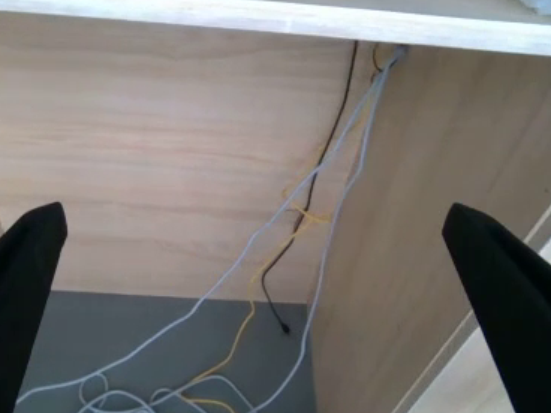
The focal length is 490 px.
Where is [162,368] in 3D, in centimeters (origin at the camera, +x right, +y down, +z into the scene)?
(-26.0, 38.1, 113.9)

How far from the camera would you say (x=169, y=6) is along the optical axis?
28.4 centimetres

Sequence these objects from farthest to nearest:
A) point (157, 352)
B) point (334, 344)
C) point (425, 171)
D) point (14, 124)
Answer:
point (157, 352), point (334, 344), point (14, 124), point (425, 171)

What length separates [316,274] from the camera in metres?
1.188

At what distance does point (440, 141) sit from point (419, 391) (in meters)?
0.327

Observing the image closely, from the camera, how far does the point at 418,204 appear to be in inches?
28.44

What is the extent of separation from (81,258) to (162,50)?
1.890 ft

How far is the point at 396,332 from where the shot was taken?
756 mm

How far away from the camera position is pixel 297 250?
1164 mm

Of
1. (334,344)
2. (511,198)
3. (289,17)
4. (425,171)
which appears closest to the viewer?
(289,17)

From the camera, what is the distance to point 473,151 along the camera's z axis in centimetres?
60.4

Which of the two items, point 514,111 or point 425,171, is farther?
point 425,171

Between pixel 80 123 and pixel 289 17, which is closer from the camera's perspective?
pixel 289 17

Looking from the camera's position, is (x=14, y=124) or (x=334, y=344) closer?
(x=14, y=124)

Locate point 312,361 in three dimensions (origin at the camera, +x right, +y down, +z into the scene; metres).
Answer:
(0.091, 0.373, 1.198)

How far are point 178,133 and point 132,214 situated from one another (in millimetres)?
240

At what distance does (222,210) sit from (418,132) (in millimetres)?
483

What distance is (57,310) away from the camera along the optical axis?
1.203 meters

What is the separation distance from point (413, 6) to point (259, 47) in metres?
0.573

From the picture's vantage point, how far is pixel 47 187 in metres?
1.018

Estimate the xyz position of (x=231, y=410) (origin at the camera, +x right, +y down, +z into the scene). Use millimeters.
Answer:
(-89, 431, 1032)

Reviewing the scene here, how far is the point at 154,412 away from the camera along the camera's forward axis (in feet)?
3.524

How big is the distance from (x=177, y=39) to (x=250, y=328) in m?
0.711
